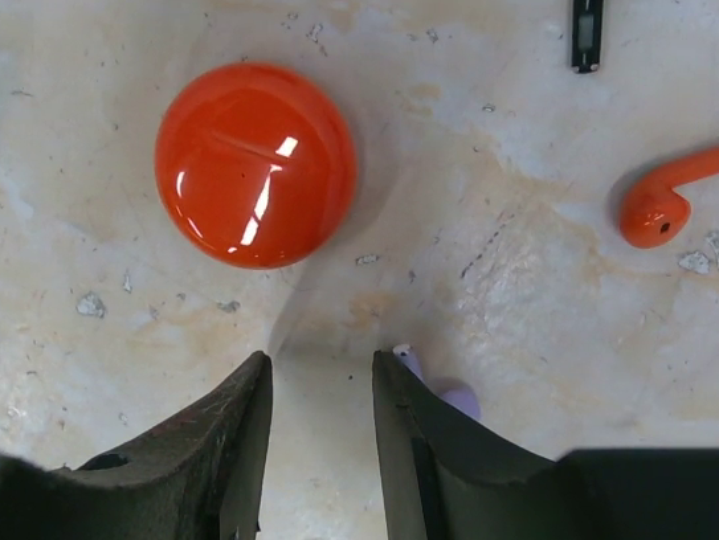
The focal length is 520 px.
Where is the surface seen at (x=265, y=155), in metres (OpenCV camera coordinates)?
(-0.021, -0.026, 0.118)

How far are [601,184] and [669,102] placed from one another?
2.4cm

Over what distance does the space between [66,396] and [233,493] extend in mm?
107

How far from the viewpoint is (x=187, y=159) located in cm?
12.0

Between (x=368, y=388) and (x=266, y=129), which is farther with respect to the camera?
(x=368, y=388)

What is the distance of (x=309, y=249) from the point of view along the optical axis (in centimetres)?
12.8

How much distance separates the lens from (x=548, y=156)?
0.439ft

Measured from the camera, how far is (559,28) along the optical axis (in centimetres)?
12.6

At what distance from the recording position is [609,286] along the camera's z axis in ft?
0.464

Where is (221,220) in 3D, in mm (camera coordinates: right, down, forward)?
(-33, -12, 123)

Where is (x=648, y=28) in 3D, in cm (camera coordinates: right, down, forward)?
(6.7, -5.6, 12.5)

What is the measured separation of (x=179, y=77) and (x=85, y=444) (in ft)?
0.401

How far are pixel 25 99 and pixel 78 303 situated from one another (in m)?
0.059

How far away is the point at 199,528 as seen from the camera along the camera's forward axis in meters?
0.065

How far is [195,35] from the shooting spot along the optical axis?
13.1 centimetres

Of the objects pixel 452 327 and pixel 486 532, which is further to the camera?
pixel 452 327

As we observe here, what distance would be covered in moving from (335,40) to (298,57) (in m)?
0.010

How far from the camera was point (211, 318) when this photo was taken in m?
0.152

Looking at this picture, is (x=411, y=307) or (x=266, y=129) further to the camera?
(x=411, y=307)

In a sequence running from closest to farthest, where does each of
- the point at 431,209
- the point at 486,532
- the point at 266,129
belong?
the point at 486,532
the point at 266,129
the point at 431,209

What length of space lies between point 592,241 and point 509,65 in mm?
50

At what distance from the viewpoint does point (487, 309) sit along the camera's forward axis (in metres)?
0.145

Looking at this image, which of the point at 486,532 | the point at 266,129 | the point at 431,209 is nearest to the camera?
the point at 486,532
